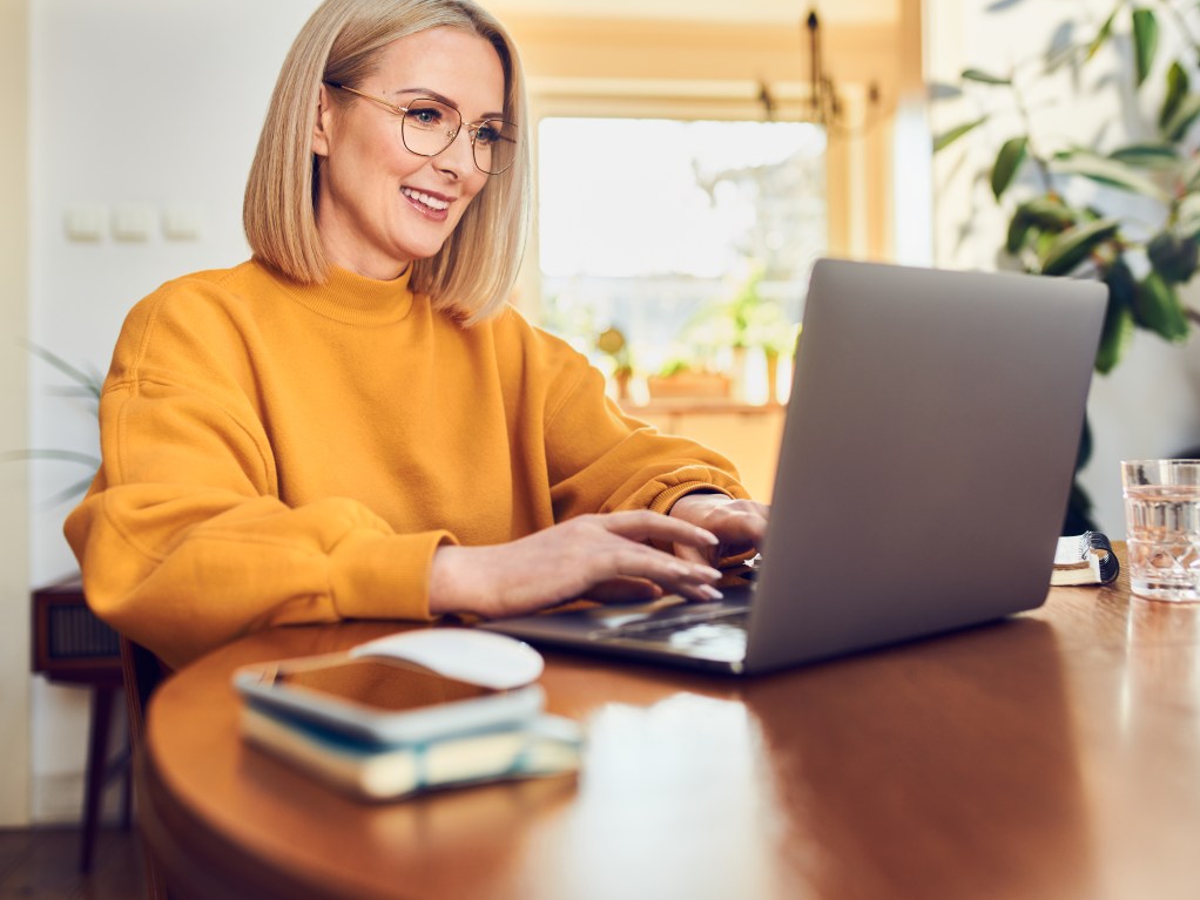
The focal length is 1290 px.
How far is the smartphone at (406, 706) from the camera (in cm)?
62.0
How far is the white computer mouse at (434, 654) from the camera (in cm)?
63.1
